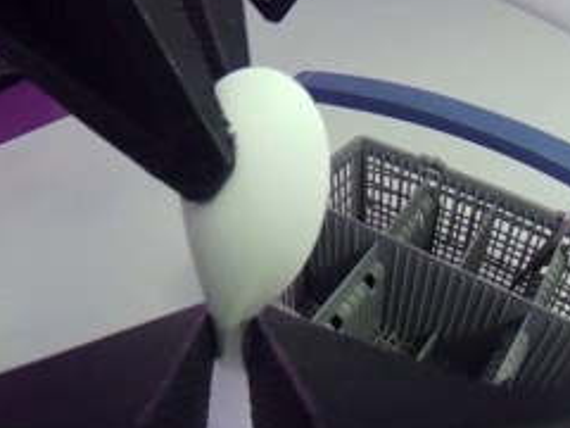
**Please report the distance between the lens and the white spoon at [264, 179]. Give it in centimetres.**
9 centimetres

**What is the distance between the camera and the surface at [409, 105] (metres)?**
0.23 metres

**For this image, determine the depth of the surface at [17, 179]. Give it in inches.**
22 inches

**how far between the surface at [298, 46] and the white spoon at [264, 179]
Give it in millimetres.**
667 millimetres

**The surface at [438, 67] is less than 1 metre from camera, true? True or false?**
True

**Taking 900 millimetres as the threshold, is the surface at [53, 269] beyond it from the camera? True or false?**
False

